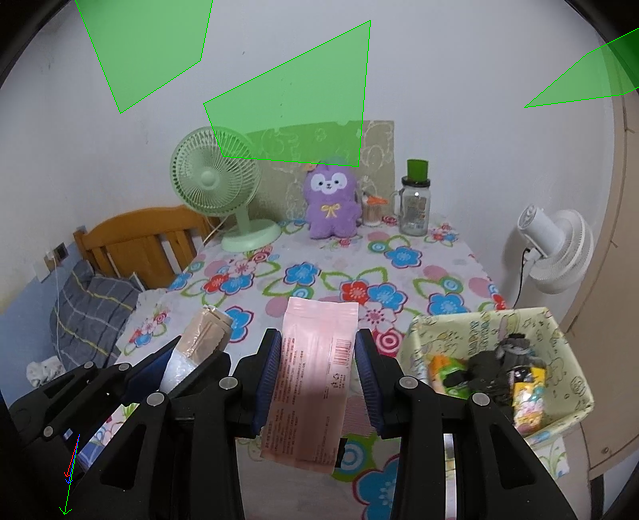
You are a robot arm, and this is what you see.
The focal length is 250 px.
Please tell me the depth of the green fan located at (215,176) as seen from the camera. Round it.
46 centimetres.
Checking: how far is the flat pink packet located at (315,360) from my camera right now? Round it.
11 centimetres.
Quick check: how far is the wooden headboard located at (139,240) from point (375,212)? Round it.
89 centimetres.
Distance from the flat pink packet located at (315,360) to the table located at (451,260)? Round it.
47 centimetres.
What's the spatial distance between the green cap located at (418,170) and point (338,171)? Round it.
20 centimetres.
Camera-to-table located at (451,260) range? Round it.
48 centimetres.
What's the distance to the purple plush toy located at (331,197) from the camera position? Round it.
58 centimetres.
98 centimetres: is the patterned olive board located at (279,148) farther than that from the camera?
No.
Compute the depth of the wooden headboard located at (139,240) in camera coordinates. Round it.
80 centimetres.
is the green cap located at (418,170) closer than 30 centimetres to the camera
No.
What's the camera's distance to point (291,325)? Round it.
13 centimetres.
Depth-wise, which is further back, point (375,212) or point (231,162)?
Point (375,212).
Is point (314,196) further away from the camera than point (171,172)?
Yes.
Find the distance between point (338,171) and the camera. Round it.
60 centimetres.
